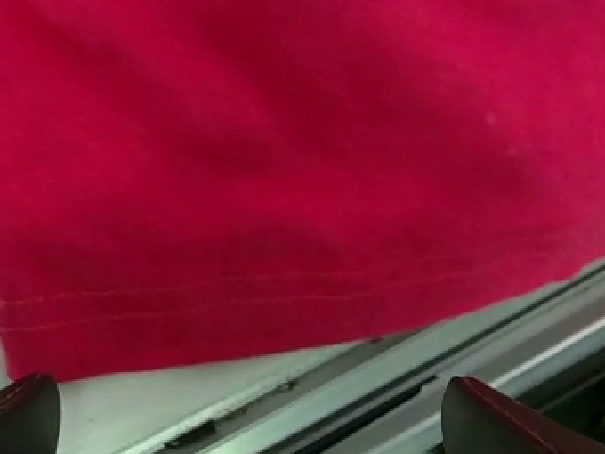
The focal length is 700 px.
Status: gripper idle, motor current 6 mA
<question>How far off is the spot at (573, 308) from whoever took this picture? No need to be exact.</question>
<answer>About 221 mm.</answer>
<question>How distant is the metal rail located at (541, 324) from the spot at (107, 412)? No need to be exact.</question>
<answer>About 134 mm.</answer>
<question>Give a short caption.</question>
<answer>Red fabric beside metal tracks</answer>
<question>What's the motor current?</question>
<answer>6 mA</answer>
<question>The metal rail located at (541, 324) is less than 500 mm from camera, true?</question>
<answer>Yep.</answer>
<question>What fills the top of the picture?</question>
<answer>It's a piece of red cloth with a stitched hem.</answer>
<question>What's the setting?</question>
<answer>It's a close-up of a pale surface next to grooved metal tracks, possibly a window or door sill.</answer>
